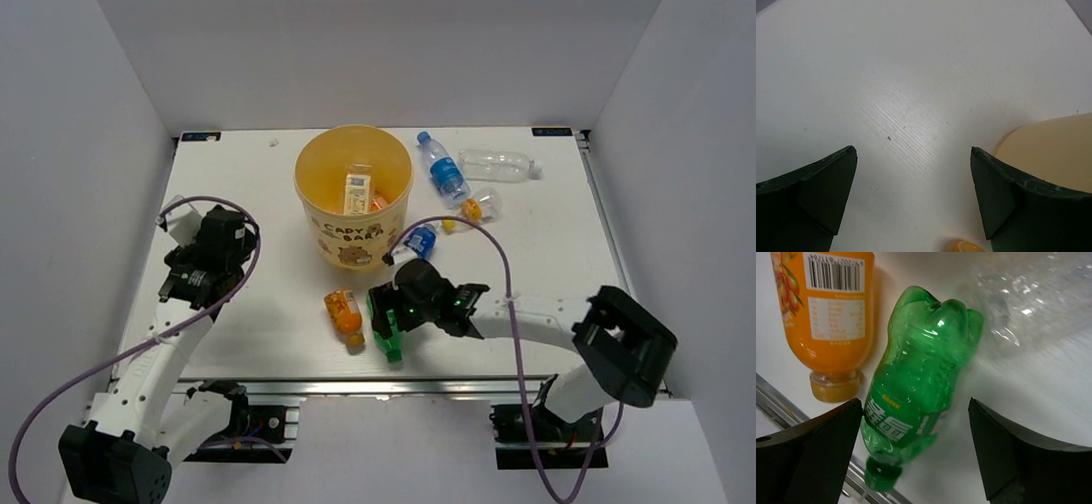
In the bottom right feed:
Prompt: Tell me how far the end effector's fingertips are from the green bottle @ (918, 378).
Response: 2.6 cm.

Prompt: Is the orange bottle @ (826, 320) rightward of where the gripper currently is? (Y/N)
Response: N.

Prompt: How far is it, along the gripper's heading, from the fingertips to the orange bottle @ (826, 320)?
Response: 3.1 cm.

